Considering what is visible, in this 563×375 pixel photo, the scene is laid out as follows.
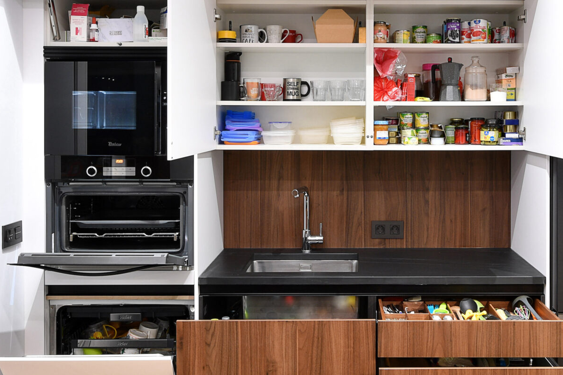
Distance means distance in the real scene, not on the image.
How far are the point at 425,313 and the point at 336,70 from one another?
112cm

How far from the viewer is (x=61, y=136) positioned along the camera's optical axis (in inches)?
98.4

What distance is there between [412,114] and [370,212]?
0.50 m

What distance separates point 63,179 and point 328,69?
1.18 meters

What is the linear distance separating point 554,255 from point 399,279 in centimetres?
58

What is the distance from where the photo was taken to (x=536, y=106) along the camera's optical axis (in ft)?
7.58

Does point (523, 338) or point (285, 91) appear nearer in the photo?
point (523, 338)

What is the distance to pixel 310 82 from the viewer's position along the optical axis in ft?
9.13

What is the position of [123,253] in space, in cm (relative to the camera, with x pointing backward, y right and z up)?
(-242, -57, -23)

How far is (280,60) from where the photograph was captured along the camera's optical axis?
9.18 ft

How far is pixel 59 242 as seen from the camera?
255 cm

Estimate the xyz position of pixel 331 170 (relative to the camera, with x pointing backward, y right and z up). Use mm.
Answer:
(-2846, 230, 83)

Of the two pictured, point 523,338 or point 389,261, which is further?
point 389,261

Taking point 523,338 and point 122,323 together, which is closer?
point 523,338

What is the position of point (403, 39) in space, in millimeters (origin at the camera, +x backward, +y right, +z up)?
(-2518, 504, 613)

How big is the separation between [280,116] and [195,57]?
2.22ft

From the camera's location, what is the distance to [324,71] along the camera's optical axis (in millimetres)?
2795

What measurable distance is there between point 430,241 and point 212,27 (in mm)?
1338

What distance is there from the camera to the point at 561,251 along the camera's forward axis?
2.25 m

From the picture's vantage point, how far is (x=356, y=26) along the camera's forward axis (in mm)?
2655

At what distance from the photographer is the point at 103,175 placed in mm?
2488
